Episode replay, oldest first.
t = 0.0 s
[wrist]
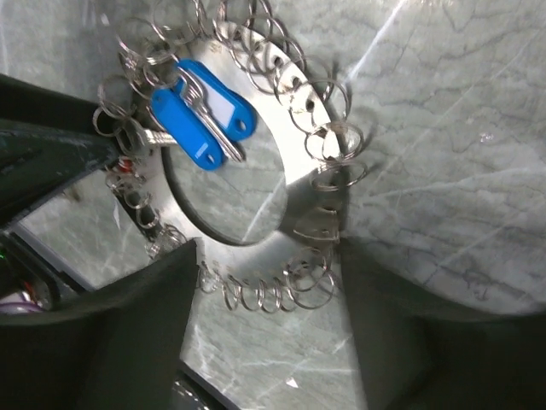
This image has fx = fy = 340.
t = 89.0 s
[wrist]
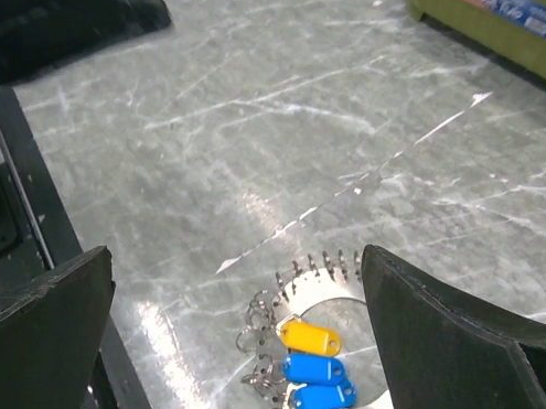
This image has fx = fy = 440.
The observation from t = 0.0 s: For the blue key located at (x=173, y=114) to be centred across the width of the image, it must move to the right.
